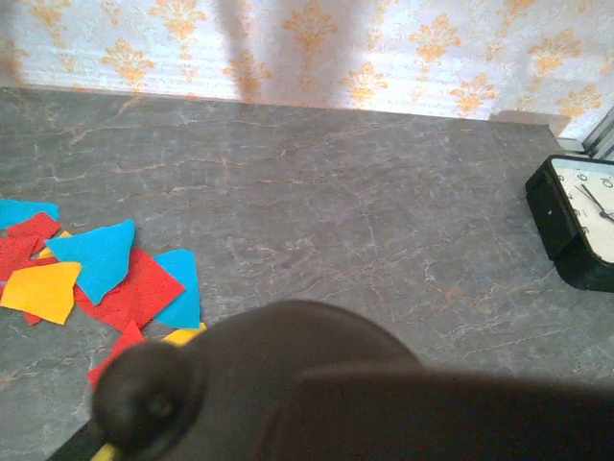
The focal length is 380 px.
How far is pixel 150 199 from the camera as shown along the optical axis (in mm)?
372

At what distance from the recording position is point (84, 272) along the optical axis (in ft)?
1.026

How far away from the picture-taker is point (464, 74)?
0.453 metres

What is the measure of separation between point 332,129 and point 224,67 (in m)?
0.148

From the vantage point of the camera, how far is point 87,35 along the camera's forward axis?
416 millimetres

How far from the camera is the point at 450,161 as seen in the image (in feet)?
1.468

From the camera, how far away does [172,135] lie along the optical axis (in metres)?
0.428

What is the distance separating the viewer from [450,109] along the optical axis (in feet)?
1.615

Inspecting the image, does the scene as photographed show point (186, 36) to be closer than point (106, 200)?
No

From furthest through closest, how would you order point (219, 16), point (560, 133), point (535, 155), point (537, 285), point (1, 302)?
point (560, 133) → point (535, 155) → point (219, 16) → point (537, 285) → point (1, 302)

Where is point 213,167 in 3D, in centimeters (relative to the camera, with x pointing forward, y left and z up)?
(40.5, 10.5, 6.4)

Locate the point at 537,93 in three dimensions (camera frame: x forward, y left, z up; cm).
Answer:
(47.3, -28.9, 17.0)

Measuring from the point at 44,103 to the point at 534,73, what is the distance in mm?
590

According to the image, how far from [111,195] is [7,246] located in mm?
95

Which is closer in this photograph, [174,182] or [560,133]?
[174,182]

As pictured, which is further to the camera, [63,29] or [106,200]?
[63,29]

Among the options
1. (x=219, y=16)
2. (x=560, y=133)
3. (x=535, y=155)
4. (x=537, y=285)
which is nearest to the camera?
(x=537, y=285)

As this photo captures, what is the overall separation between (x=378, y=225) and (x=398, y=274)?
5.7 centimetres

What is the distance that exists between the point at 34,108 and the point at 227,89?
22.5 cm

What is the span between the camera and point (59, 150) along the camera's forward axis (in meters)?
0.399

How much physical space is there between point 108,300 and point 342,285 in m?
0.196

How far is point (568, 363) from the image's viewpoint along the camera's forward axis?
31.2cm

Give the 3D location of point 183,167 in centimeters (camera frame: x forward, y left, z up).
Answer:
(40.1, 13.6, 6.4)
